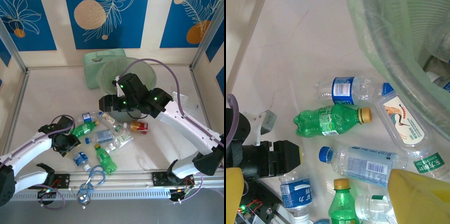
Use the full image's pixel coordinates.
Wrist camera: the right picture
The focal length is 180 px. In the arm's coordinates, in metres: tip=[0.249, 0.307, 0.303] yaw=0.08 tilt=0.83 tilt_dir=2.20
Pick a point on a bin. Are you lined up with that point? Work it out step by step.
Bin: pixel (389, 47)
Going straight down, the gripper lands at: (387, 160)
Offset right in the image ≈ 0.039 m
Offset up in the image ≈ 0.066 m
Image right, in the arm's axes = (cos(yaw), sin(yaw)) = (cos(0.08), sin(0.08)) = (0.997, 0.080)
Image up, in the arm's axes = (-sin(yaw), cos(yaw)) = (-0.080, 0.997)
Move = offset right · image right + offset up · image up = 0.039 · (0.997, 0.080) + 0.066 · (-0.080, 0.997) = (0.034, 0.069) m
Goal = tip + move = (0.249, 0.307) + (0.034, 0.069) = (0.283, 0.376) m
Length of the move = √(0.034² + 0.069²) = 0.077 m
Lined up (within 0.02 m)? 0.077 ≥ 0.02, so no
